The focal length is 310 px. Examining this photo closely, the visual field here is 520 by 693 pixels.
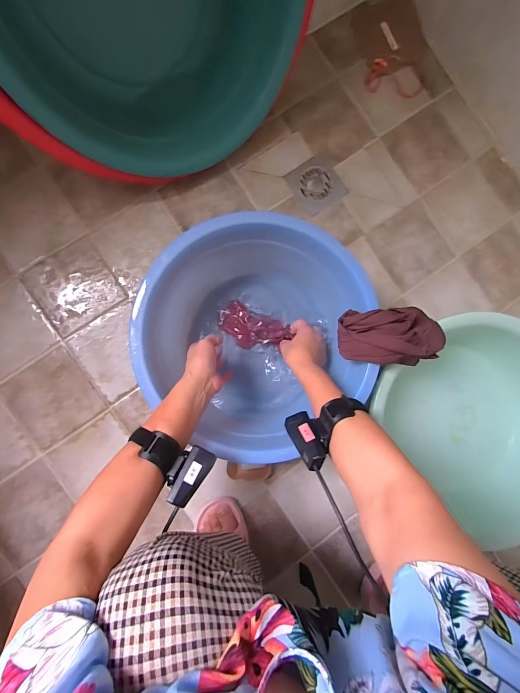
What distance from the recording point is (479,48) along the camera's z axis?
595mm

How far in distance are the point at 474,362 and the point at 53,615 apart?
692mm

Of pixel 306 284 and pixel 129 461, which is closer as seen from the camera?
pixel 129 461

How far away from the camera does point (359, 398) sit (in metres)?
0.475

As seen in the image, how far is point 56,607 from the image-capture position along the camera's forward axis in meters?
0.237

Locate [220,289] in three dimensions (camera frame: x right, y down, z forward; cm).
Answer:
(-7.3, -10.4, 57.9)

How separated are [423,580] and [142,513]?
27.2 centimetres

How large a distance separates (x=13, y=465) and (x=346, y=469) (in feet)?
1.947

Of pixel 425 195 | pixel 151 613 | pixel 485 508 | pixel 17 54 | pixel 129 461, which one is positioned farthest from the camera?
pixel 425 195

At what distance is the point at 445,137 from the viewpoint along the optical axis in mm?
660

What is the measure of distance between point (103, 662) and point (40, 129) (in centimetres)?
61.6

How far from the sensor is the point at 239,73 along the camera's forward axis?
582 mm

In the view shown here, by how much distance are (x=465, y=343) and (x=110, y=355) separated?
66.5 cm

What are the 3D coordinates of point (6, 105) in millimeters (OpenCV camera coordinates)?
(-333, -316, 412)

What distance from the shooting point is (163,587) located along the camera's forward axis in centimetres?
24.1

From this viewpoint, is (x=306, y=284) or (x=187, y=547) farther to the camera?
(x=306, y=284)

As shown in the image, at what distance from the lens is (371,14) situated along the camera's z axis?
2.136 feet

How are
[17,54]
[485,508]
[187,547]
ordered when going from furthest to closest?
[485,508] → [17,54] → [187,547]

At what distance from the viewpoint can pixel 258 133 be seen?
0.635m

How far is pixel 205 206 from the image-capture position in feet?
2.024

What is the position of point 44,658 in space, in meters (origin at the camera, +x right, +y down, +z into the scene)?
(-0.143, 0.208, 0.209)

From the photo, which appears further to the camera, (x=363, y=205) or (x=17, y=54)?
(x=363, y=205)

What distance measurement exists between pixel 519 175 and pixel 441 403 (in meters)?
0.516
